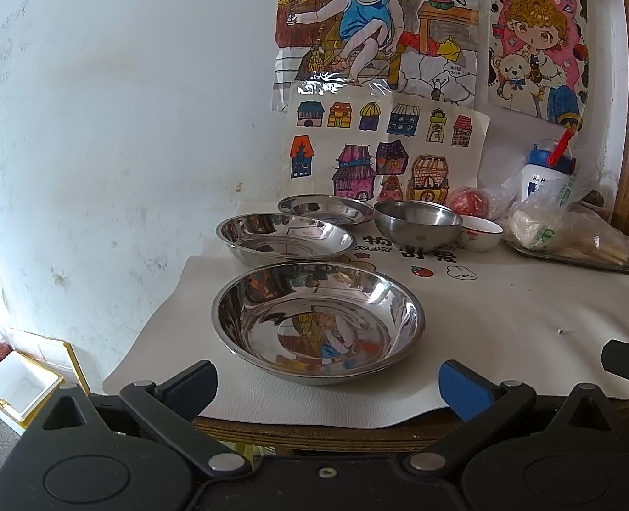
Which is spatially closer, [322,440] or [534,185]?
[322,440]

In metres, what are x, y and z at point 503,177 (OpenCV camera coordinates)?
(0.374, -0.161, 0.600)

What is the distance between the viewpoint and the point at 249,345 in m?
0.248

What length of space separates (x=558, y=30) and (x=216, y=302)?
2.638ft

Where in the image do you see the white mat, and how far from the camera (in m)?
(531,327), 0.284 m

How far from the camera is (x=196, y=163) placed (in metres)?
0.624

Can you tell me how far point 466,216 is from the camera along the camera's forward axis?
518mm

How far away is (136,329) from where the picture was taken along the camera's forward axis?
783mm

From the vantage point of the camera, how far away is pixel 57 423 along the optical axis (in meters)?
0.065

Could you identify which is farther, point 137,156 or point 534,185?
point 137,156

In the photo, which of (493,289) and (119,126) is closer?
(493,289)

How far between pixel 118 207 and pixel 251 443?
65.7 centimetres

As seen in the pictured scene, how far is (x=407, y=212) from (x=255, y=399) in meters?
0.364

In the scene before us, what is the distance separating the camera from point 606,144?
21.33 inches

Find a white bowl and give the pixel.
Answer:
[480, 232]

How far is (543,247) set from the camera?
0.438 metres

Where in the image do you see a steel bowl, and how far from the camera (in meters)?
[417, 225], 0.404 meters

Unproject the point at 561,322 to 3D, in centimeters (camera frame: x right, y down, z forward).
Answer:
(26.2, 6.6, 29.0)

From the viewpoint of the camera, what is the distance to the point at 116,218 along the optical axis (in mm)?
671

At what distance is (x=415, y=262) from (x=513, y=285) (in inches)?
5.13
